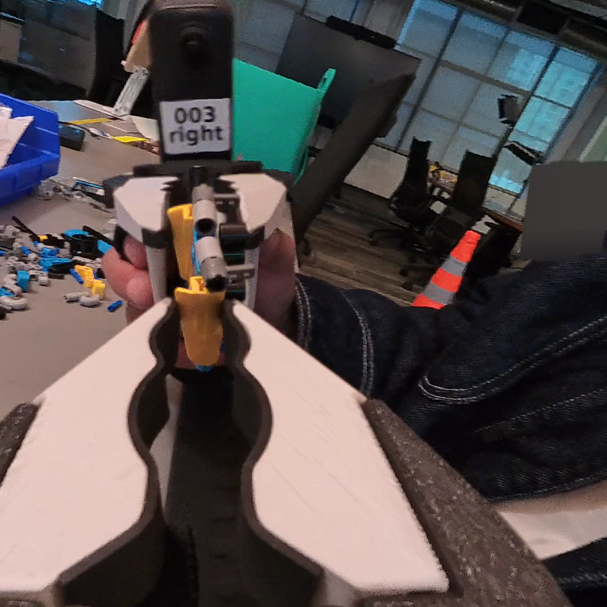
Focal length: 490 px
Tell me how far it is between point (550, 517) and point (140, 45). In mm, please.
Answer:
About 1595 millimetres.
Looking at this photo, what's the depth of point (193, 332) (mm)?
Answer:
About 147 millimetres.
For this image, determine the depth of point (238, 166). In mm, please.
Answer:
About 264 millimetres.
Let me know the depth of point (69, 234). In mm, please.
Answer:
About 523 millimetres.
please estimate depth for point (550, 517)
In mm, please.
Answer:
About 276 millimetres.
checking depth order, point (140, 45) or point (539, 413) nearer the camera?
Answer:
Point (539, 413).
